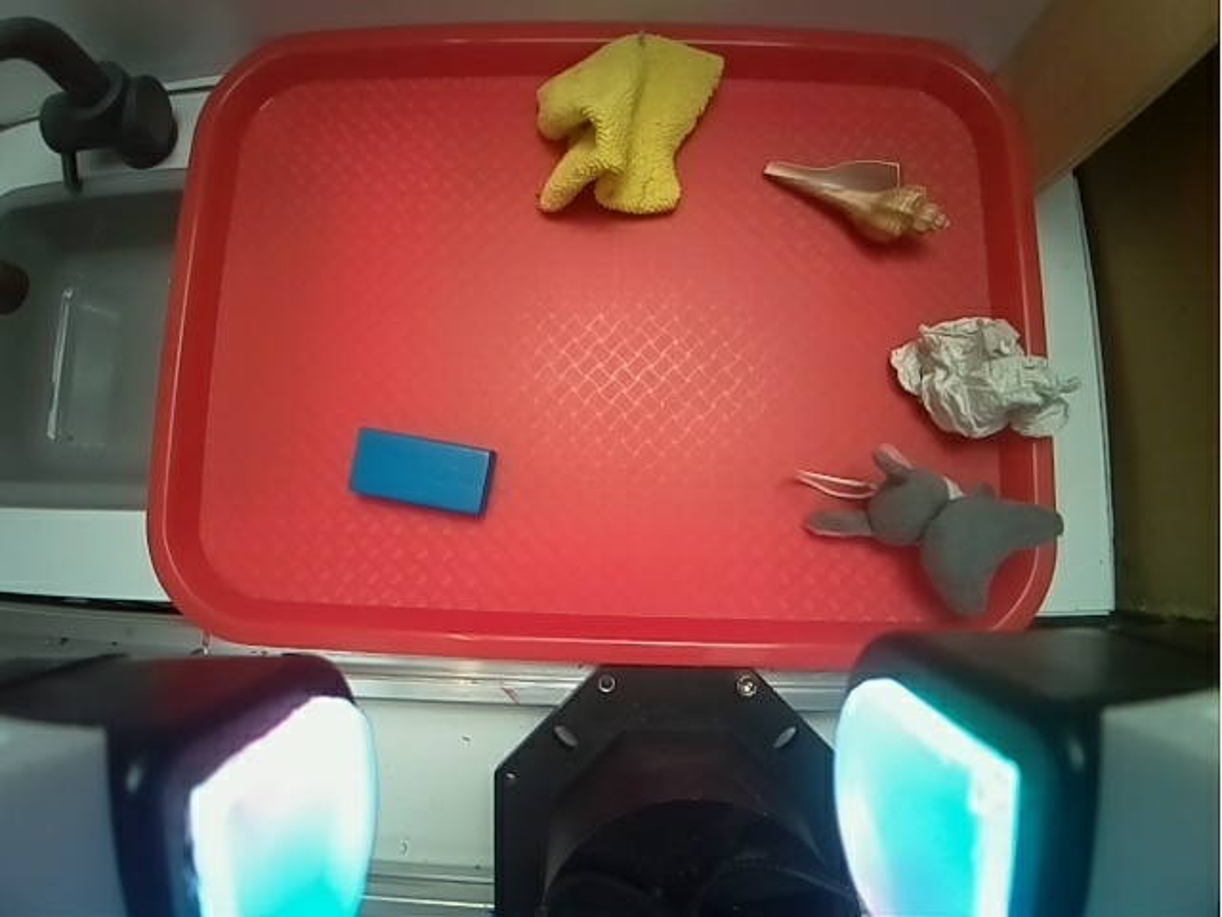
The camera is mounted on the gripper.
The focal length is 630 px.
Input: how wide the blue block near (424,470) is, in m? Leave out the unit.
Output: 0.031
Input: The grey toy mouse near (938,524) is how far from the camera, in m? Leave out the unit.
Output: 0.272
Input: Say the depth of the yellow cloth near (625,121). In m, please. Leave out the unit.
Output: 0.301
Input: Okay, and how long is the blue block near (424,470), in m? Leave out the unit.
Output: 0.069
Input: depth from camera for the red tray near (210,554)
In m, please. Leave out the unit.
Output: 0.310
